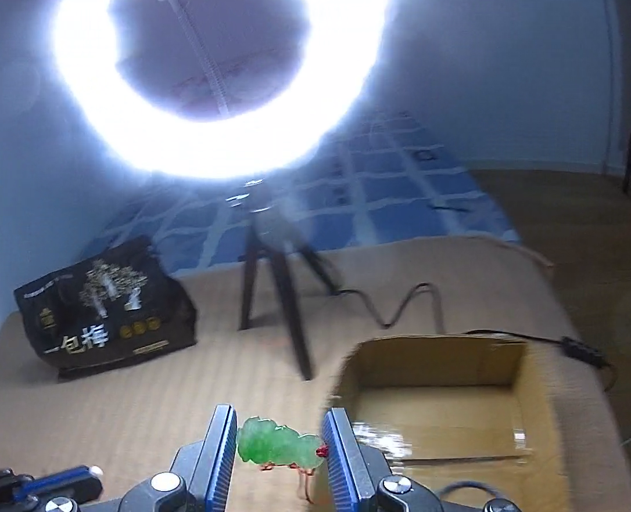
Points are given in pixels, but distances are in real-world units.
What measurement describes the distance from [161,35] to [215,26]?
0.161 ft

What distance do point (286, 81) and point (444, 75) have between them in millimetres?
1423

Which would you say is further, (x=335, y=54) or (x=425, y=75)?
(x=425, y=75)

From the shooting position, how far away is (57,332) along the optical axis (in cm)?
37.7

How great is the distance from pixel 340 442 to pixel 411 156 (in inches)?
35.68

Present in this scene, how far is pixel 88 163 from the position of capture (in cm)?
91.7

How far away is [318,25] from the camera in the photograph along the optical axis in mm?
215

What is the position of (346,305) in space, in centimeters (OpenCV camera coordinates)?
(3.8, 6.1, 44.5)

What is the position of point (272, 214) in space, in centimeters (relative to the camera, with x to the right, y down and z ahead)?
(-4.0, -4.0, 33.5)

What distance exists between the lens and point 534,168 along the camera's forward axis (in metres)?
1.530

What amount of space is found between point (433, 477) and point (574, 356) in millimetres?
225

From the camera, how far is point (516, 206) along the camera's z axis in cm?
125.6

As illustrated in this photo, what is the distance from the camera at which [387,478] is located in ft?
0.249

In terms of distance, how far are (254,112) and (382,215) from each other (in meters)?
0.416

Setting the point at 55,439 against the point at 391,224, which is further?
the point at 391,224

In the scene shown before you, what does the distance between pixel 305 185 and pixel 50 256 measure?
0.671m

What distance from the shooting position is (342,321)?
1.385 feet

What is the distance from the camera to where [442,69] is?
1.342 meters

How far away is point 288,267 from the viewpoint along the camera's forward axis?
1.142 feet

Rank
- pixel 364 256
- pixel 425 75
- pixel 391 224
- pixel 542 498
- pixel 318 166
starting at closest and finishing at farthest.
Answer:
pixel 542 498 < pixel 364 256 < pixel 391 224 < pixel 318 166 < pixel 425 75

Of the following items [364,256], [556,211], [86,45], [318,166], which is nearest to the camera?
[86,45]

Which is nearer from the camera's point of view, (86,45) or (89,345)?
(86,45)

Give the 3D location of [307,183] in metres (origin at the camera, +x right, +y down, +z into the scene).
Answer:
(-0.016, -0.174, 0.839)
